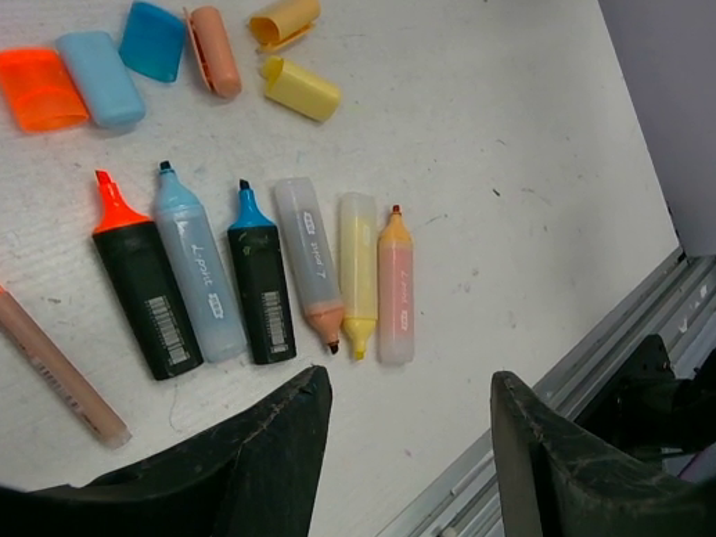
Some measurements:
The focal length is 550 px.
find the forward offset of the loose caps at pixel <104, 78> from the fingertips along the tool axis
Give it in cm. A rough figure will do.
Around 16cm forward.
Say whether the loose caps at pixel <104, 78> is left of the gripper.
yes
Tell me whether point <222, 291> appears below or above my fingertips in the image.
In the image, point <222, 291> is above the fingertips.
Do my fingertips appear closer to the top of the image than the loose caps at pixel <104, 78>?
No.
